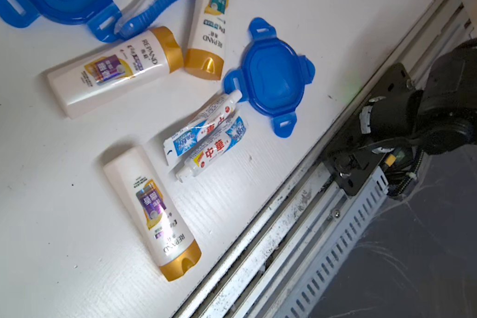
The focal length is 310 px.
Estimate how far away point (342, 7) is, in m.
0.408
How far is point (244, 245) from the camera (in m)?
0.335
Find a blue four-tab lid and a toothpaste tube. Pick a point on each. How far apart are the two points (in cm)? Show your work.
Blue four-tab lid: pixel (273, 75), depth ≈ 35.1 cm
Toothpaste tube: pixel (215, 113), depth ≈ 31.2 cm
Gap in the image plane ≈ 8.3 cm
Depth gap = 35.1 - 31.2 = 3.9 cm
Distance = sqrt(gap in the image plane^2 + depth gap^2) = sqrt(8.3^2 + 3.9^2) = 9.2 cm
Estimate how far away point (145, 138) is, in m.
0.299
